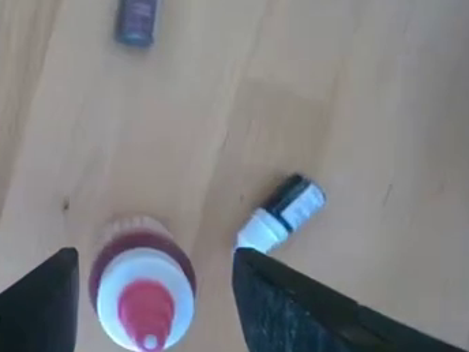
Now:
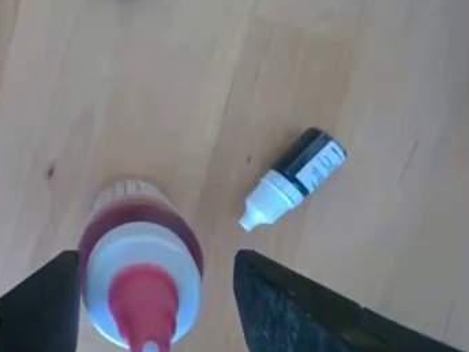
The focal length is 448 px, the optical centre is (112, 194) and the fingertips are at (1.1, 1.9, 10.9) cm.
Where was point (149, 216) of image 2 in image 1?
[151, 243]
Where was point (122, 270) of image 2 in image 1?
[128, 284]
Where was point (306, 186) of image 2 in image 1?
[290, 224]
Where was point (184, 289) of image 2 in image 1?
[180, 303]
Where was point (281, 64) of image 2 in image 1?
[269, 119]
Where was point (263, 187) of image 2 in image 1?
[253, 223]
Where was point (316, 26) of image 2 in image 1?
[299, 90]
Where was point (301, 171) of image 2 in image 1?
[286, 210]
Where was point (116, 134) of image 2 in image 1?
[124, 174]
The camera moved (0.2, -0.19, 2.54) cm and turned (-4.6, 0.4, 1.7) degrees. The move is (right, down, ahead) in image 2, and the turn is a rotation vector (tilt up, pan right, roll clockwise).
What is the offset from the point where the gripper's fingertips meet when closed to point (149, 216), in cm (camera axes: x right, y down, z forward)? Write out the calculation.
Same point in image 1: (151, 243)
Lens distortion: small
With the camera's turn undone = (151, 243) rotated by (4.6, -0.4, -1.7) degrees = (149, 206)
Parallax in y = 206 − 216 = -10 px
Pixels from centre = 206 − 194 = 12 px
Depth = (focal length × move down − pixels from centre × move ahead) ÷ parallax = (448 × (-0.19) − 12 × 2.54) ÷ (-10) = (-85.12 − 30.48) ÷ (-10) = -115.6 ÷ (-10) = 11.6 cm
Right of the camera = (x − centre x) × depth ÷ focal length = (149 − 112) × 11.6 ÷ 448 = 1.0 cm
Down from the camera = (y − centre y) × depth ÷ focal length = (216 − 194) × 11.6 ÷ 448 = 0.6 cm
From the fingertips = (right, down, depth) − fingertips = (1.0, 0.6, 11.6) − (1.1, 1.9, 10.9) = (-0.1, -1.3, 0.7) cm
Between the fingers? maybe
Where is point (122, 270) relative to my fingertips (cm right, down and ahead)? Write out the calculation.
Same point in image 1: (128, 284)
Lens distortion: small
With the camera's turn undone = (128, 284) rotated by (4.6, -0.4, -1.7) degrees = (127, 247)
Parallax in y = 247 − 270 = -23 px
Pixels from centre = 247 − 194 = 53 px
Depth = (focal length × move down − pixels from centre × move ahead) ÷ parallax = (448 × (-0.19) − 53 × 2.54) ÷ (-23) = (-85.12 − 134.62) ÷ (-23) = -219.74 ÷ (-23) = 9.6 cm
Right of the camera = (x − centre x) × depth ÷ focal length = (122 − 112) × 9.6 ÷ 448 = 0.2 cm
Down from the camera = (y − centre y) × depth ÷ focal length = (270 − 194) × 9.6 ÷ 448 = 1.6 cm
From the fingertips = (right, down, depth) − fingertips = (0.2, 1.6, 9.6) − (1.1, 1.9, 10.9) = (-0.9, -0.3, -1.3) cm
Between the fingers? yes
